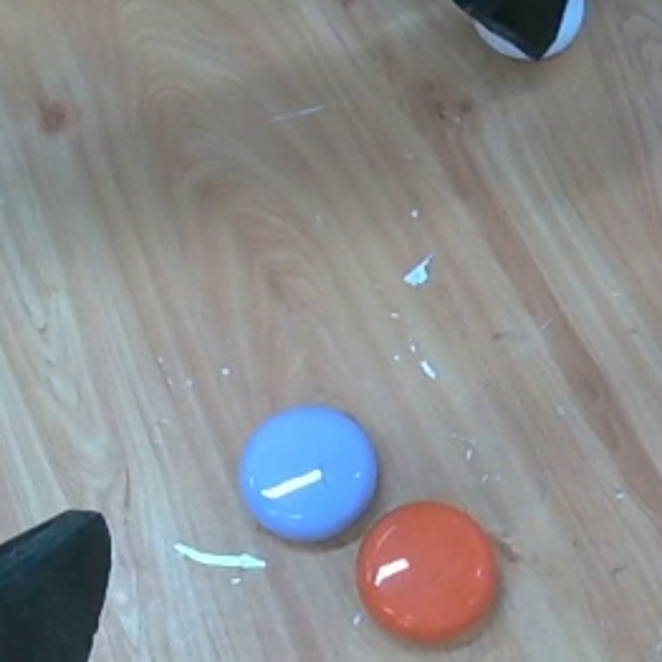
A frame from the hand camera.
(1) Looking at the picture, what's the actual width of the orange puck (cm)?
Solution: Probably around 4.9 cm.
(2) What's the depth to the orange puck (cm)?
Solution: Approximately 33.9 cm.
